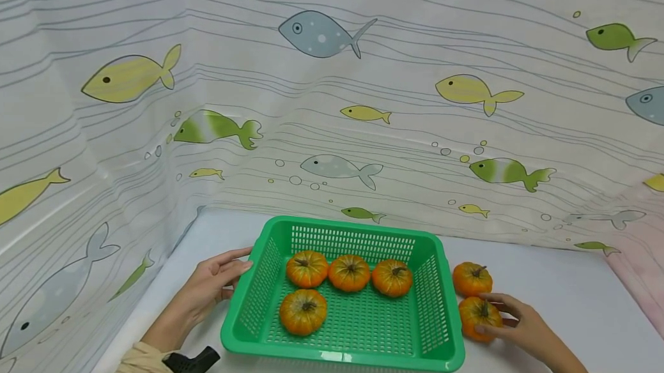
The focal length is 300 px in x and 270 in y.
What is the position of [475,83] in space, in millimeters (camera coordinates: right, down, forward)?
(240, -192, 477)

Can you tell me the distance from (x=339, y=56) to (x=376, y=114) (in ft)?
0.406

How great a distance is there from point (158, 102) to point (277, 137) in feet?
0.686

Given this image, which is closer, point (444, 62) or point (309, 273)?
point (444, 62)

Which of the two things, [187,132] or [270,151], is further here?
[270,151]

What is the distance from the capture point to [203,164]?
60.7cm

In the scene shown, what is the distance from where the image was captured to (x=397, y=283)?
55.8 centimetres

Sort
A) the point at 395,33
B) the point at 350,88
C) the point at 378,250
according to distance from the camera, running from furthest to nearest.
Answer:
the point at 378,250 → the point at 350,88 → the point at 395,33

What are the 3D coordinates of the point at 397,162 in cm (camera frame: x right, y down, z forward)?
(13.3, -5.4, 59.8)

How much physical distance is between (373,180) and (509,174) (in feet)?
0.917

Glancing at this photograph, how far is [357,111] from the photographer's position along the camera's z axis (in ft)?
1.734

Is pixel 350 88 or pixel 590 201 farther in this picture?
pixel 590 201

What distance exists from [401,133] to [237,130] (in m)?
0.306

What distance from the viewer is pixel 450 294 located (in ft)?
1.610

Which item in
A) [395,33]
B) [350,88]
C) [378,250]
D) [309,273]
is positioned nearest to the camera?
[395,33]

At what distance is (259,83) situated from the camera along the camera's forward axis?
494 millimetres

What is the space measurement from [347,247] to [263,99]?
35.8cm

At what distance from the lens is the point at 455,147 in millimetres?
562

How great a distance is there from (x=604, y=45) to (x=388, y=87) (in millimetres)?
328

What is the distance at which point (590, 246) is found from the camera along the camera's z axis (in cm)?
70.8

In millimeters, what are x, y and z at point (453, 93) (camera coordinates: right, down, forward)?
(207, -177, 490)

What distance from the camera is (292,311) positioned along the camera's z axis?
0.503m

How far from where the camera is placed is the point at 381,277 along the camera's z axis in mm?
568
